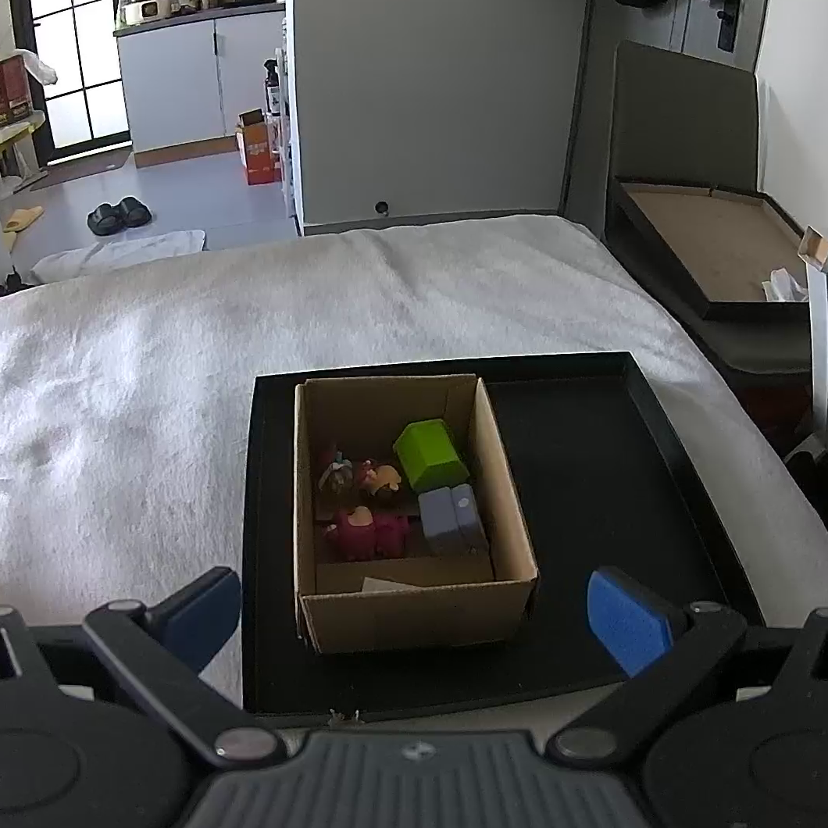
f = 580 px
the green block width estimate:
47 millimeters
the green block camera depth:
482 millimeters
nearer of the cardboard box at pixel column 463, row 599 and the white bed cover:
The cardboard box
